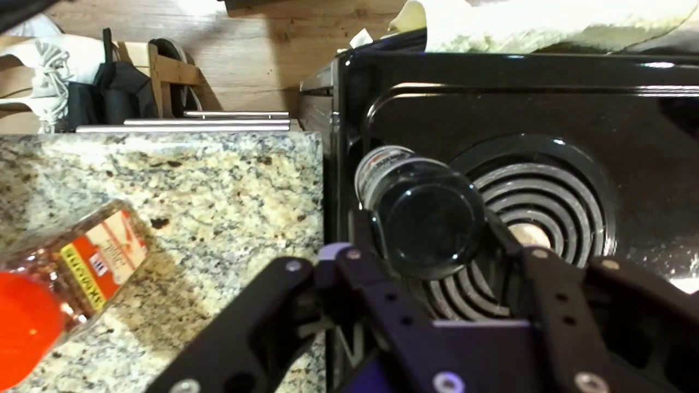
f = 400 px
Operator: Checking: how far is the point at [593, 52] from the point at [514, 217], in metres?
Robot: ~0.227 metres
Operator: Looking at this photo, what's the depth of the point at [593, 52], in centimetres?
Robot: I'd estimate 40.9 centimetres.
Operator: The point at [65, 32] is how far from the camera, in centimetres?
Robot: 102.1 centimetres or so.
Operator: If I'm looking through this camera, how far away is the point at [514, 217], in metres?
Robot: About 0.309 metres.
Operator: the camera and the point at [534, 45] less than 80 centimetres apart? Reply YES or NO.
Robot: YES.
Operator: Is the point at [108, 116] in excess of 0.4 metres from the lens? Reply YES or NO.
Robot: YES.
